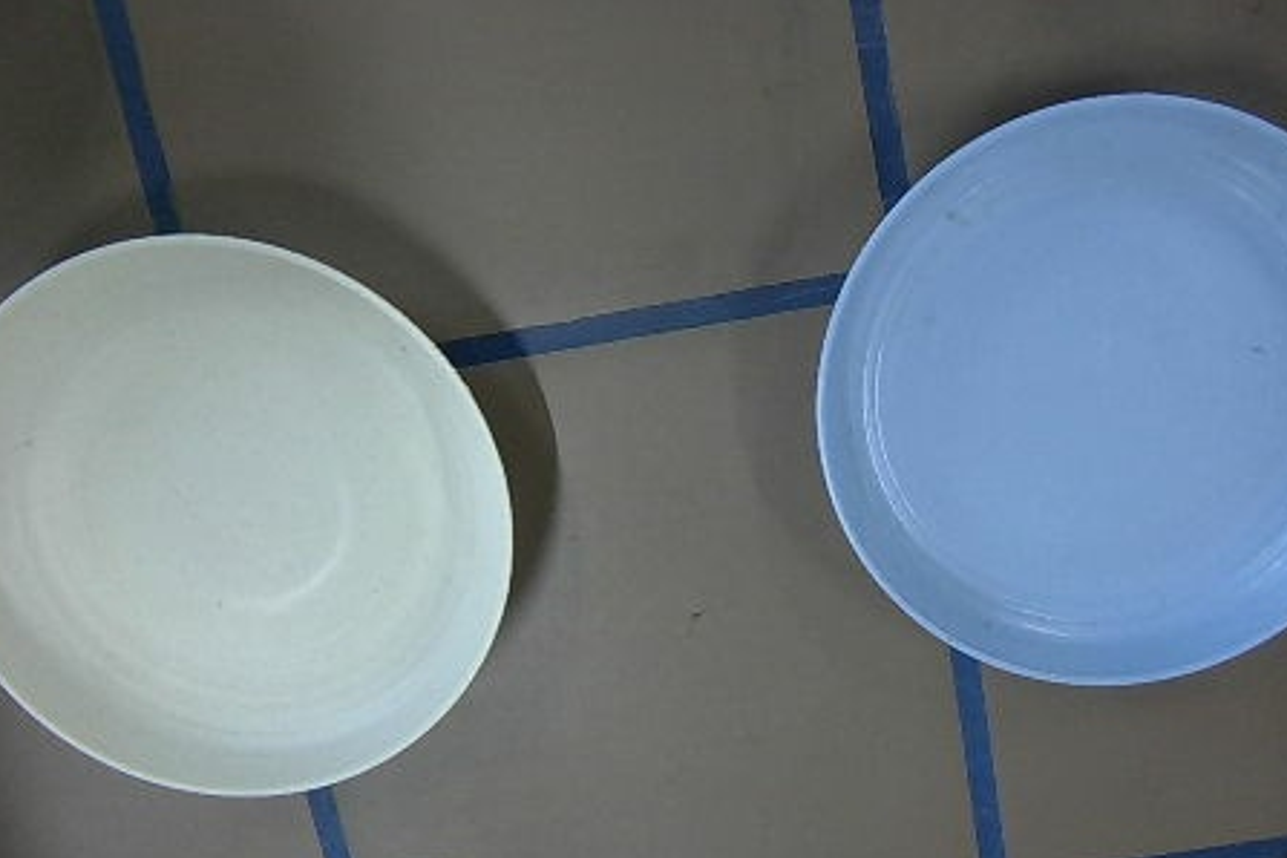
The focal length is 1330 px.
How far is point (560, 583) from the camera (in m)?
0.485
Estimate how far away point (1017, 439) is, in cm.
46.8
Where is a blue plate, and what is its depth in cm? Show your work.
Position in the image: (1118, 401)
Edge pixels: (1121, 96), (1121, 680)
Size in the image = 680 − 96 = 584 px
Actual size ≈ 20.3 cm
Distance from the camera = focal length × actual size / size in the image = 1330 × 20.3 / 584 = 46.2 cm
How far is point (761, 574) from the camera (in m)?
0.484
